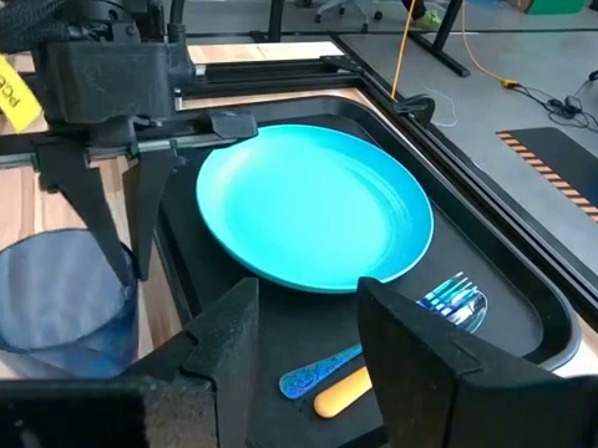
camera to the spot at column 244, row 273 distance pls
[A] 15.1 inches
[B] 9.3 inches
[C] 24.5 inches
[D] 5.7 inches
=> [A] 15.1 inches
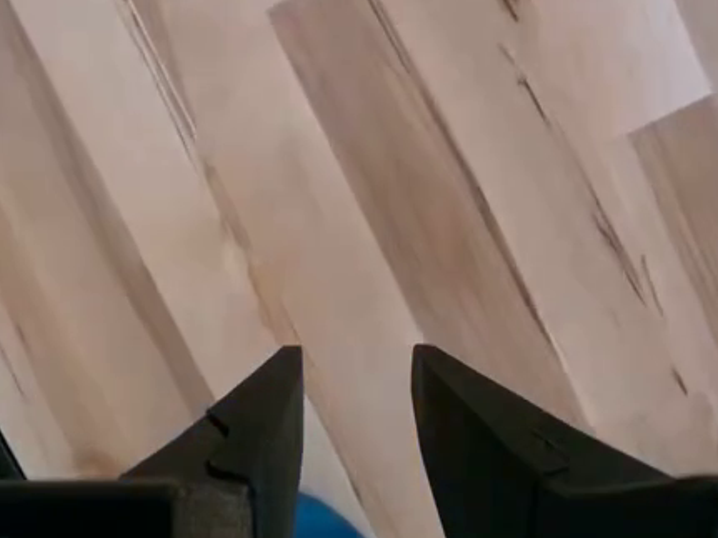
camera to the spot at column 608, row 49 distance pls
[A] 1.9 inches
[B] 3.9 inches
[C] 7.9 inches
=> [C] 7.9 inches
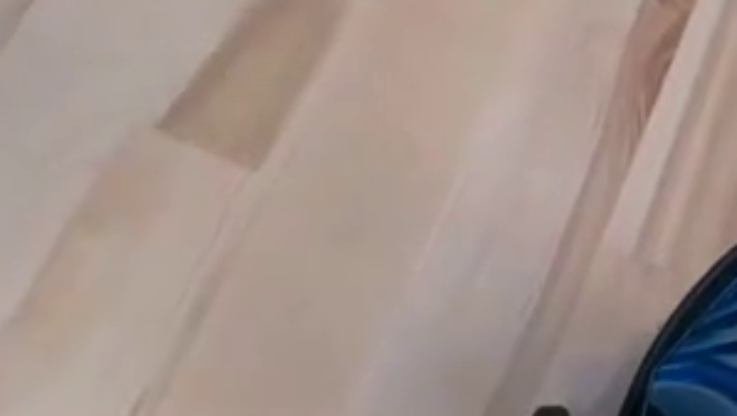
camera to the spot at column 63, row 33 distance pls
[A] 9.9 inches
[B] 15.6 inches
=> [A] 9.9 inches
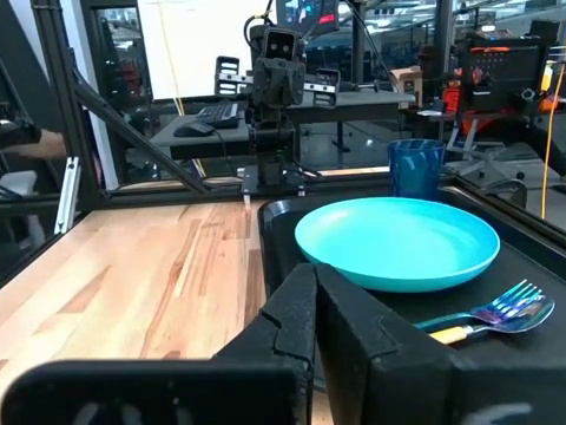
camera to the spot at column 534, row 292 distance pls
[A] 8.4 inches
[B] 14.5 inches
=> [B] 14.5 inches
